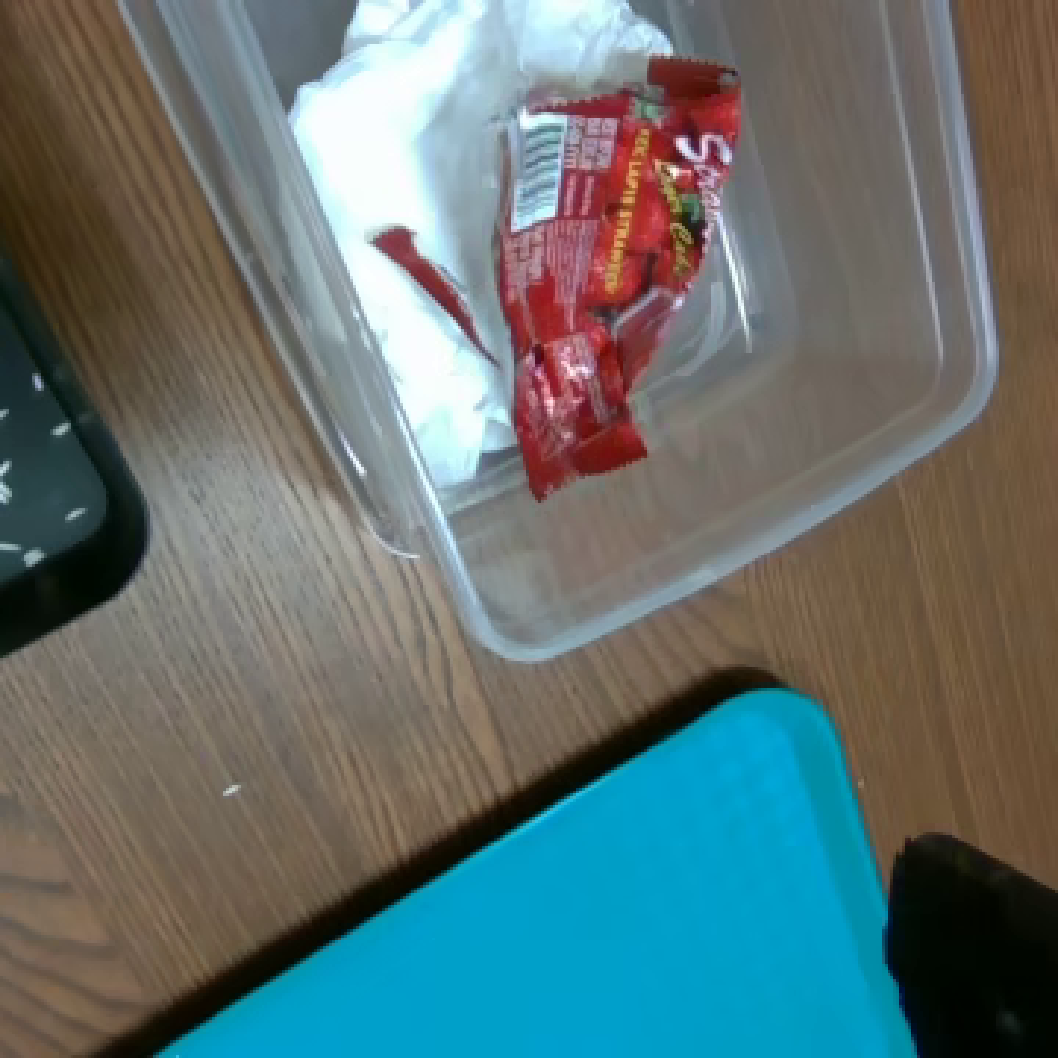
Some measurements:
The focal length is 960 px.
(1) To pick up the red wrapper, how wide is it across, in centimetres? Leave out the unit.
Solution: 5.9
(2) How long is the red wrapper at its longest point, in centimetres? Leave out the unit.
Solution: 12.3
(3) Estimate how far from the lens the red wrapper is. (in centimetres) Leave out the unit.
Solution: 28.3
